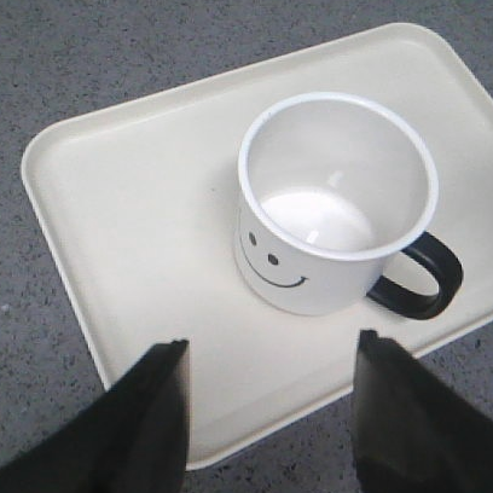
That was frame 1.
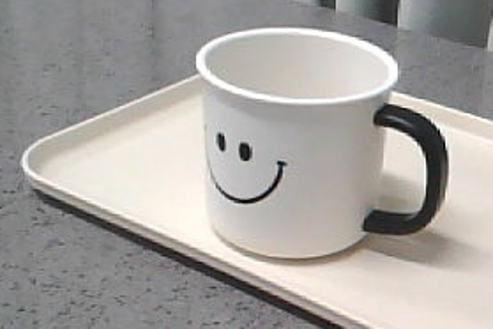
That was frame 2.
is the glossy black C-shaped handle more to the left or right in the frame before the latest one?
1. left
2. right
2
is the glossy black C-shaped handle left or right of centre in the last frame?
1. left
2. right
2
